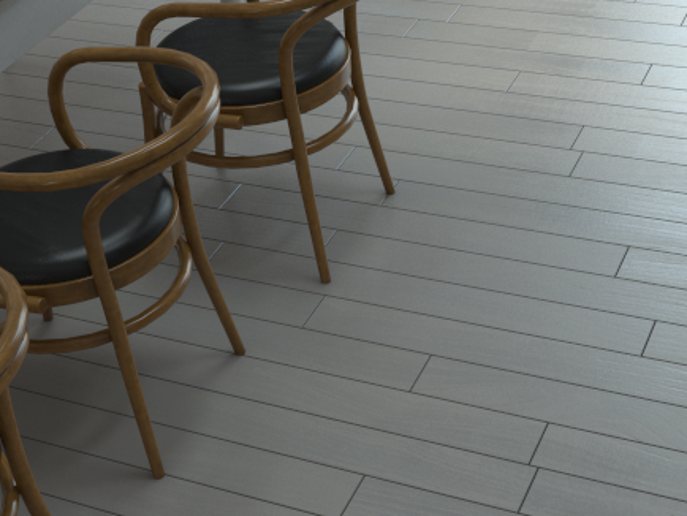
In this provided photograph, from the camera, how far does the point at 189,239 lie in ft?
9.47

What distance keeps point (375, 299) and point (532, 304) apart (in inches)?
13.9

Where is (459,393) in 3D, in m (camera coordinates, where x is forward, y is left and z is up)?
(2.92, -0.24, -0.28)

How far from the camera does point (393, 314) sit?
10.4 feet

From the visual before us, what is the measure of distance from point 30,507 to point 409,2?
2637mm

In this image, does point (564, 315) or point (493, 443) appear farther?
point (564, 315)

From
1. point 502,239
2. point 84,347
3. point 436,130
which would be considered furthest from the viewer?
point 436,130

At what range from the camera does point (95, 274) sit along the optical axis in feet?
8.35

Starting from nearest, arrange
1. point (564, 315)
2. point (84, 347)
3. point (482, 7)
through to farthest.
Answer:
point (84, 347) < point (564, 315) < point (482, 7)

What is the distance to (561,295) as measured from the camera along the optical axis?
318 centimetres

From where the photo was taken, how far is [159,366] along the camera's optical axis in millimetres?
3069

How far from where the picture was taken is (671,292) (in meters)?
3.16

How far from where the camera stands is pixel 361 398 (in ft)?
9.62

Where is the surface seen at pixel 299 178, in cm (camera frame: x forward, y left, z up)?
(317, 10, 18)

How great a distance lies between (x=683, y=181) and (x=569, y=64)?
2.31ft

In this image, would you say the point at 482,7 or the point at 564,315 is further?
the point at 482,7

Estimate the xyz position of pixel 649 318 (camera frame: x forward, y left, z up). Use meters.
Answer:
(3.08, -0.66, -0.13)

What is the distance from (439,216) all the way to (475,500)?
100cm

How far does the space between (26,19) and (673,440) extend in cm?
160

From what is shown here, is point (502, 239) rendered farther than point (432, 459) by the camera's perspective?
Yes

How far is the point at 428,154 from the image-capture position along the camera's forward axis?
374 centimetres

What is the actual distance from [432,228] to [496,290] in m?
0.30

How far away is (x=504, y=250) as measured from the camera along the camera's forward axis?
3.34m
